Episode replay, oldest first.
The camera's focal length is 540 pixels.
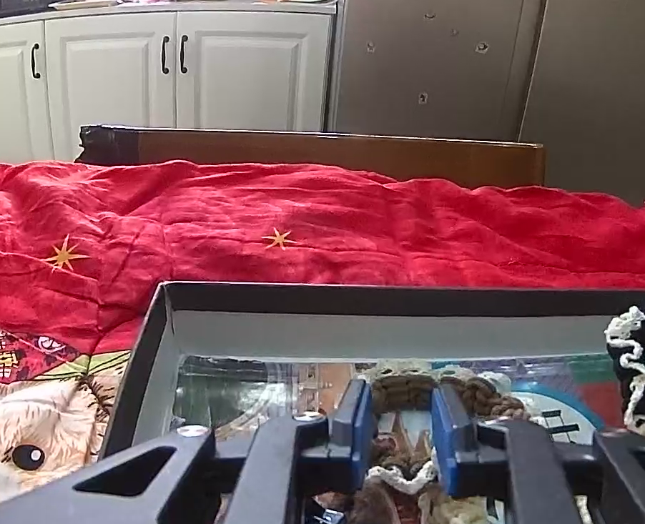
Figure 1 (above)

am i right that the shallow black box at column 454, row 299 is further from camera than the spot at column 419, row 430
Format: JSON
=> {"estimate": true}
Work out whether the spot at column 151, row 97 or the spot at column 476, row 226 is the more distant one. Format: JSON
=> {"estimate": "spot at column 151, row 97"}
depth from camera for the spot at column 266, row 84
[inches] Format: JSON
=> {"estimate_in": 59.8}
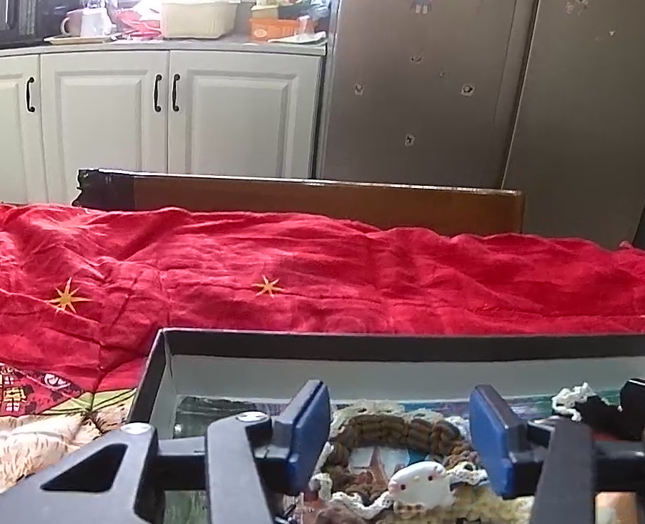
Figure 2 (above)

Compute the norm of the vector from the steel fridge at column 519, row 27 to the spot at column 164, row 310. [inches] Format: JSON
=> {"estimate_in": 44.1}
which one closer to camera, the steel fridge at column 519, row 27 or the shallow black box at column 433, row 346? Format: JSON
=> {"estimate": "shallow black box"}
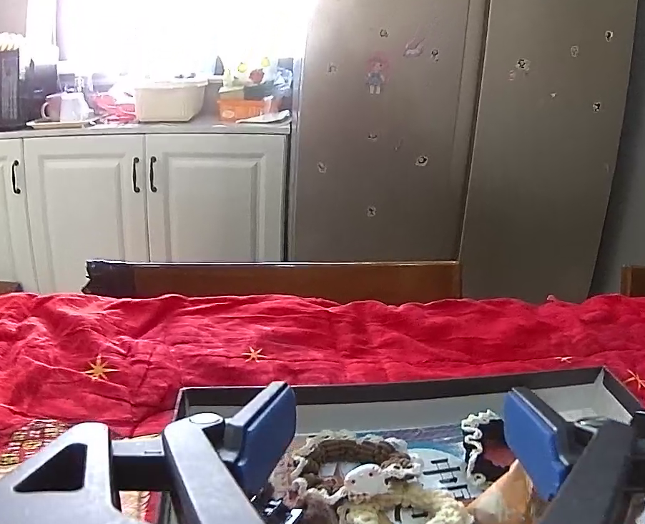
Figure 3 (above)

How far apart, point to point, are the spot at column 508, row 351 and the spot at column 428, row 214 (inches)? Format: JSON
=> {"estimate_in": 37.1}
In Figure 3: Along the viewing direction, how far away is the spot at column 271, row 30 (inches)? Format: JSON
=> {"estimate_in": 75.4}
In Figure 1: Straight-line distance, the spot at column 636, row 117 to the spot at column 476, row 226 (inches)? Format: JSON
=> {"estimate_in": 45.1}
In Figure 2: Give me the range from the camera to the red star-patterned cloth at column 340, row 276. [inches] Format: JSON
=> {"estimate_in": 14.6}
